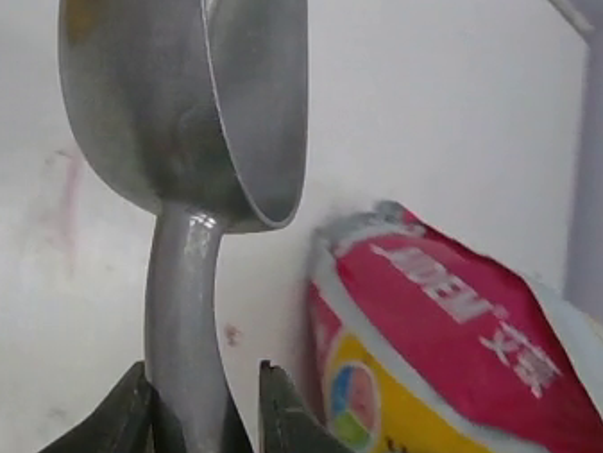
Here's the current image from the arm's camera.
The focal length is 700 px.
From the lens, the point at (460, 92) is about 74.3cm away.
Seen from the camera, the point at (552, 333) lies at a depth of 41.4cm.
The distance from the camera to the point at (149, 339) comes out to 12.5cm.
From the look of it, the point at (383, 353) is 45.6cm from the camera.
From the lens, the point at (11, 278) is about 37.5cm away.
The actual distance between the point at (544, 108) and the point at (507, 4) is close to 13.9cm.
The distance between the lens and the point at (544, 108) is 88.7cm.
The point at (507, 4) has a depth from the camera of 82.1cm.
